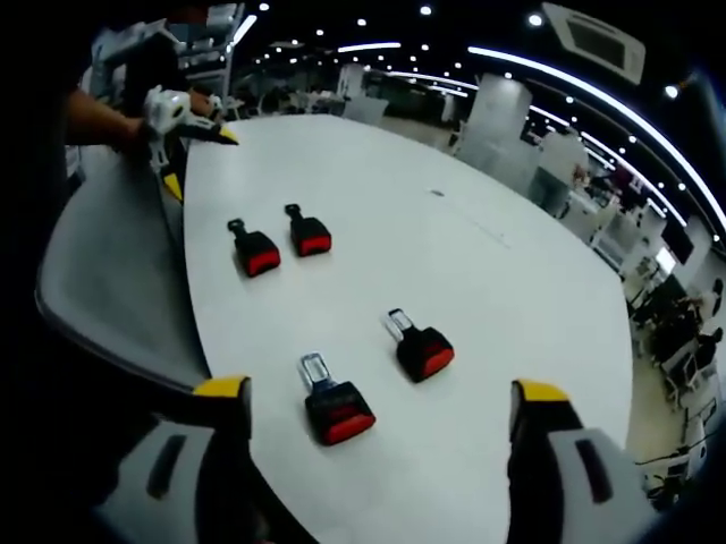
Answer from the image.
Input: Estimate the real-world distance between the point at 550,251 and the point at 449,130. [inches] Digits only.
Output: 189
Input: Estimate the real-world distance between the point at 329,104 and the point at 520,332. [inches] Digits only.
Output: 202
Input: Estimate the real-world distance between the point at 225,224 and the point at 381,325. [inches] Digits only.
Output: 13
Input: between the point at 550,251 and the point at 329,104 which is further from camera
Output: point at 329,104
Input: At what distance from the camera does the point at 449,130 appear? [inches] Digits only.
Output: 163
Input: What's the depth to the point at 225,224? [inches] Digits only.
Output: 14
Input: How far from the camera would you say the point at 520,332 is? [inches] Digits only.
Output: 12
